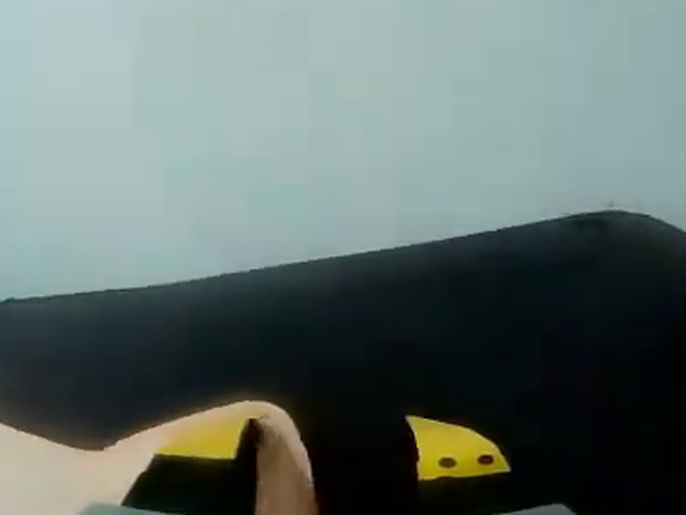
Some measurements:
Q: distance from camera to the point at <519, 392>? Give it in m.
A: Around 0.145 m.
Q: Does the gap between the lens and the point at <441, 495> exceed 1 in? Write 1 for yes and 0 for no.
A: 1
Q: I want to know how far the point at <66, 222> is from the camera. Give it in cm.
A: Around 46.0 cm.
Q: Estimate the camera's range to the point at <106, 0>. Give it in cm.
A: Around 33.2 cm.
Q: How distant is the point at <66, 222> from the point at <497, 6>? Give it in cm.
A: Around 61.1 cm.
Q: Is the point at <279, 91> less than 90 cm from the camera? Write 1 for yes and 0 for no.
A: 1
